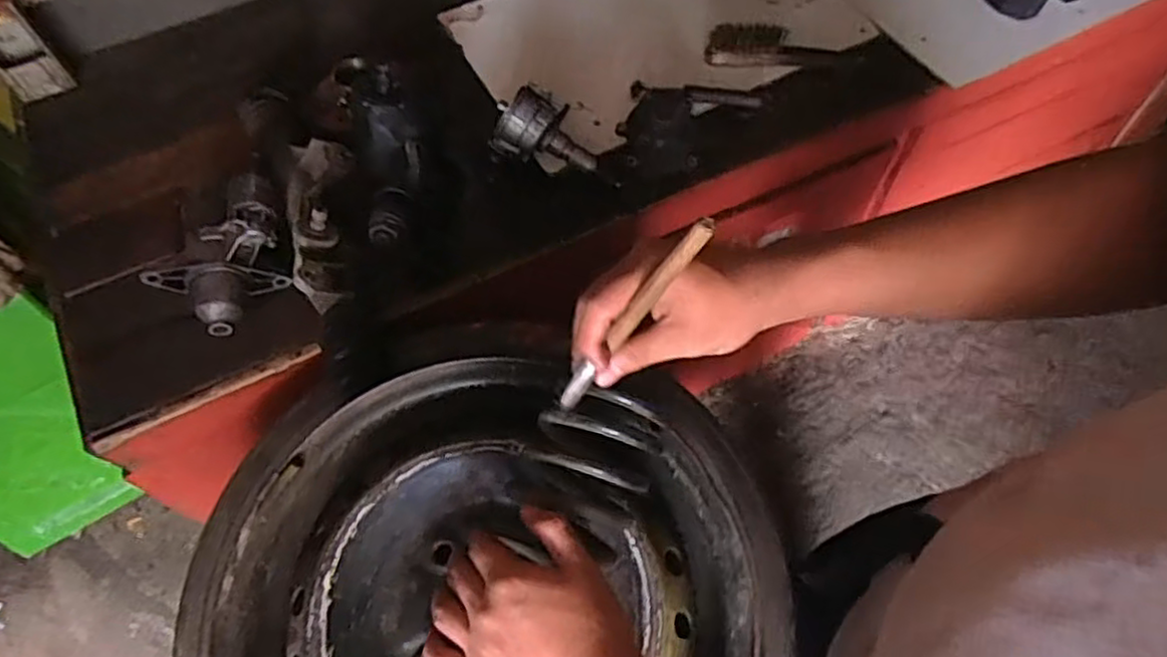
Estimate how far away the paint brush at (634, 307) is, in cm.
39.9
